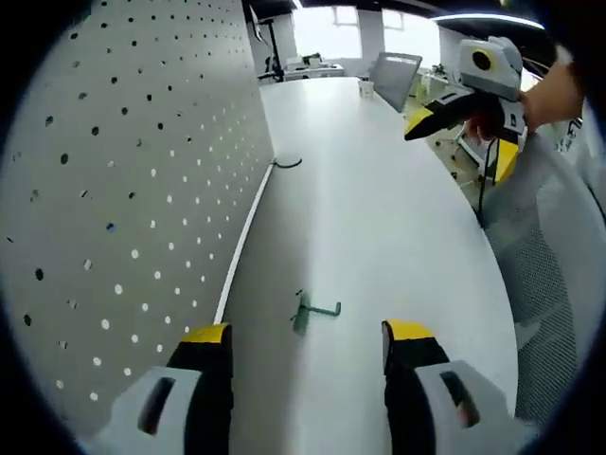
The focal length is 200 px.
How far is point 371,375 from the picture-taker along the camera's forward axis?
0.138 m

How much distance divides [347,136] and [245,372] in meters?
0.487

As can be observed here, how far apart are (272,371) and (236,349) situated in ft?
0.142

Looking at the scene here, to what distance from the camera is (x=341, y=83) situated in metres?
1.018

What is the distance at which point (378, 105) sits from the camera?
2.010 feet

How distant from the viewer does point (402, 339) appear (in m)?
0.080

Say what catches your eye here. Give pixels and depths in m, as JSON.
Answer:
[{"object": "green hook assembly", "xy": [302, 314], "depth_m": 0.188}]

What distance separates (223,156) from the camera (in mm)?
201

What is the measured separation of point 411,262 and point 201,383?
8.90 inches

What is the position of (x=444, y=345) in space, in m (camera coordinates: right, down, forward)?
(0.138, 0.113, 0.139)

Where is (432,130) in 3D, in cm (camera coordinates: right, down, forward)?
(13.5, -10.7, 16.2)

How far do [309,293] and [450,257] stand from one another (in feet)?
0.589

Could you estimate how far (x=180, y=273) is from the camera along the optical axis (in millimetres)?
138

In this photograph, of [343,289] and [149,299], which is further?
[343,289]

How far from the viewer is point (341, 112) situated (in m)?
0.567

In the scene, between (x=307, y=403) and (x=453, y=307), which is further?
(x=453, y=307)

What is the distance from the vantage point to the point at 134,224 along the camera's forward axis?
0.093 metres

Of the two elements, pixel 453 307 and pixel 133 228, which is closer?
pixel 133 228
